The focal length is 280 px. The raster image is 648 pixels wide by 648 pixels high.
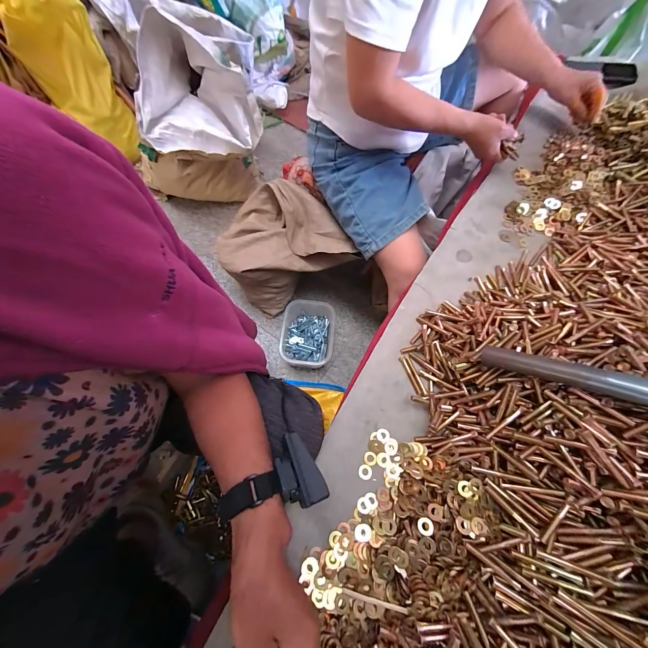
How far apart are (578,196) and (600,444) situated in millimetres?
494

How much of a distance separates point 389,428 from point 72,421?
1.069 ft

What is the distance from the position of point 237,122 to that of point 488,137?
702mm

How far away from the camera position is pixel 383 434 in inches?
14.56

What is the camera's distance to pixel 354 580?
306 mm

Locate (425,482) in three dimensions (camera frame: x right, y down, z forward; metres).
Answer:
(0.123, 0.193, 0.340)

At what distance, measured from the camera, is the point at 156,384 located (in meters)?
0.298

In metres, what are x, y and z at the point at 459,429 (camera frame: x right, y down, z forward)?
(0.178, 0.139, 0.366)

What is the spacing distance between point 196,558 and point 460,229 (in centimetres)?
88.9

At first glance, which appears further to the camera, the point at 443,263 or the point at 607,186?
the point at 607,186

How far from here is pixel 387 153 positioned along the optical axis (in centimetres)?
62.2

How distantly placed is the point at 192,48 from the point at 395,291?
0.838 meters

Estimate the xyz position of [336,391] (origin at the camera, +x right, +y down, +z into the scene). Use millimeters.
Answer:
(36, 192, 799)

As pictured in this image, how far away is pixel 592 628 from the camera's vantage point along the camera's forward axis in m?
0.243

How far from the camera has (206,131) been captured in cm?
81.7

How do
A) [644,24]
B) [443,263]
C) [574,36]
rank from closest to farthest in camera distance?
[443,263]
[644,24]
[574,36]

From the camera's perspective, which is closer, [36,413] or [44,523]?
[36,413]

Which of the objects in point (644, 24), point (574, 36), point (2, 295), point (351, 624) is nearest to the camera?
point (2, 295)

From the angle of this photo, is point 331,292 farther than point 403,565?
Yes

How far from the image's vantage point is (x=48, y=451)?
0.197m

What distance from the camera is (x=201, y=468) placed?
0.715 meters

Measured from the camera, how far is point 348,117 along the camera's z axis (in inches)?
22.64

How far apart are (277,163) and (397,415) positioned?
118.9cm
